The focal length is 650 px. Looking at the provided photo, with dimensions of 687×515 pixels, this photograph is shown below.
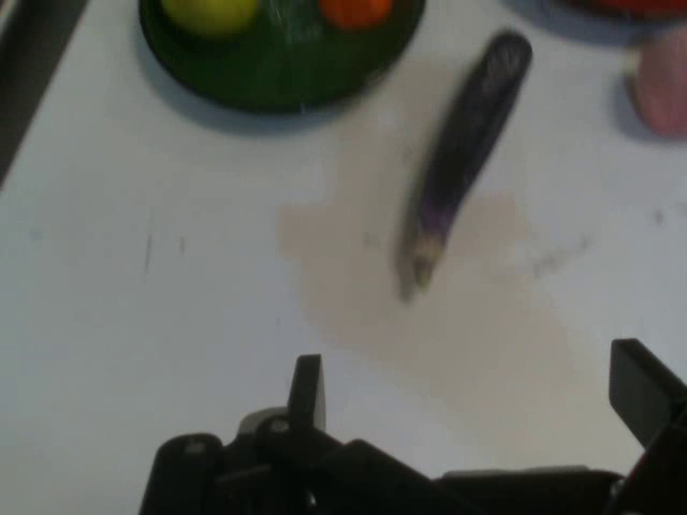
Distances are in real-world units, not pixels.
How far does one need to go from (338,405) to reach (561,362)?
0.146m

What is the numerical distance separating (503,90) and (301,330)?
0.713ft

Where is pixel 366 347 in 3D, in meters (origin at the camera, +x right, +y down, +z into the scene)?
(0.015, 0.060, 0.429)

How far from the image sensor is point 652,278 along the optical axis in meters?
0.436

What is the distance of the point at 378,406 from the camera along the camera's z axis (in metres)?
0.415

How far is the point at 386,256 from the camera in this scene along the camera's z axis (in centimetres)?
45.0

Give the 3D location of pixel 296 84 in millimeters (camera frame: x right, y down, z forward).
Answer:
(-37, -133, 502)

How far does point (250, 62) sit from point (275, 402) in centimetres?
26.5

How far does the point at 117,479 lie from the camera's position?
40.7 cm

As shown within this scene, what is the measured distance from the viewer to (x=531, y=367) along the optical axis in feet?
1.376

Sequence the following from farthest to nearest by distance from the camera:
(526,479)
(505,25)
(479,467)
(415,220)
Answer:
(505,25) > (415,220) > (479,467) > (526,479)

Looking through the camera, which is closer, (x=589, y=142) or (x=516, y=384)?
(x=516, y=384)

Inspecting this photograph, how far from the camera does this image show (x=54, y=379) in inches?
16.95

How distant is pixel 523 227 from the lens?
1.485ft

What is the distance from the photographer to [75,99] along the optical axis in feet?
1.659

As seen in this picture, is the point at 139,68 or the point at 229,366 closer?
the point at 229,366

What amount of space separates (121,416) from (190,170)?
0.180 metres

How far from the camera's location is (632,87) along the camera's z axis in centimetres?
48.8

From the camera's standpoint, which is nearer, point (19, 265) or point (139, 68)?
point (19, 265)

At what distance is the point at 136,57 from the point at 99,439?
0.292m

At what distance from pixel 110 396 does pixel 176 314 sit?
0.066m

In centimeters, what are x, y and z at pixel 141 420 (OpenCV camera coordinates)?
(-13.0, 10.5, 41.9)

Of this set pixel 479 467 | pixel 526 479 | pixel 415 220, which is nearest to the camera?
pixel 526 479
